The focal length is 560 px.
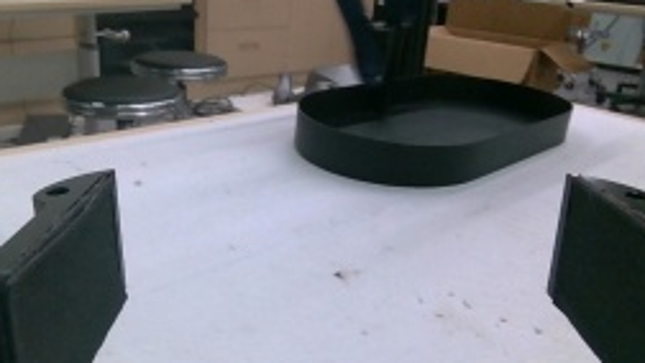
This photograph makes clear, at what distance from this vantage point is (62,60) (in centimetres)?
179.5

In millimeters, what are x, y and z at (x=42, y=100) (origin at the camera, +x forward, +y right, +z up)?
(1770, -928, 267)

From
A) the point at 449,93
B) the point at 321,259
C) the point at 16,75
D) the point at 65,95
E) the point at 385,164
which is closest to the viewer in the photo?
the point at 321,259

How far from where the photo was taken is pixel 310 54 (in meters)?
3.253

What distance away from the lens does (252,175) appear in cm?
37.8

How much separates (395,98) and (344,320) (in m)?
0.369

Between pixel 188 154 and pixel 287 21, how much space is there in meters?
2.811

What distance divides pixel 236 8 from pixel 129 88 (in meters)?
1.552

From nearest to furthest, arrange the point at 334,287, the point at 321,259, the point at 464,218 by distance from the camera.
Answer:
1. the point at 334,287
2. the point at 321,259
3. the point at 464,218

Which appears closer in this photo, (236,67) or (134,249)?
(134,249)

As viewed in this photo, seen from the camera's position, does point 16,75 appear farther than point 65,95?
Yes

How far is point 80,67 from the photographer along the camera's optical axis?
1847 millimetres

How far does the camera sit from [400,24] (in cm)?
50.5

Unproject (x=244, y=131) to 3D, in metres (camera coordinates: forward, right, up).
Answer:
(0.471, -0.067, 0.043)

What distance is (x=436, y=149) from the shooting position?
37.7 centimetres

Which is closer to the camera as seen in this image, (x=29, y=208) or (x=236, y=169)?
(x=29, y=208)

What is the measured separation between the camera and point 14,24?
2.153 metres

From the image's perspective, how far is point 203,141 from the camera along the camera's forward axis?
0.434 metres

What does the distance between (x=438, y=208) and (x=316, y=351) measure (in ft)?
0.540

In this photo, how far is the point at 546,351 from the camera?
231 mm

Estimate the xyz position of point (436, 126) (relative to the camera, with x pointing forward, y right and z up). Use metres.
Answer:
(0.531, 0.106, 0.052)

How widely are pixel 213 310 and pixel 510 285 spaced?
144 mm

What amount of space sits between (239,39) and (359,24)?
2.517 m
